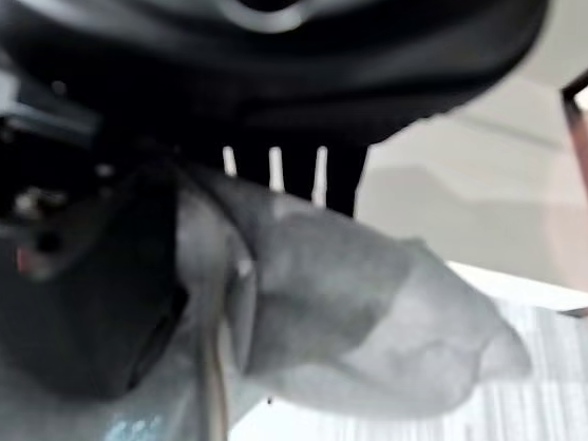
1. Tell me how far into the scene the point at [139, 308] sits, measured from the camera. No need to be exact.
6 cm
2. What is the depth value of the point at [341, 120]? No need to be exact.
6 cm
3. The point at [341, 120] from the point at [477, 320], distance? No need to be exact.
6 cm
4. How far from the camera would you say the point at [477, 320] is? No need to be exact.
8 cm
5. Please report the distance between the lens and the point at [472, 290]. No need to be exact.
8 cm
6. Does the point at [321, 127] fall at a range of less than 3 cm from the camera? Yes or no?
no
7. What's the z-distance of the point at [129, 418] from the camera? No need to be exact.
6 cm
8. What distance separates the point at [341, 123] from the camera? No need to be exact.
7 cm
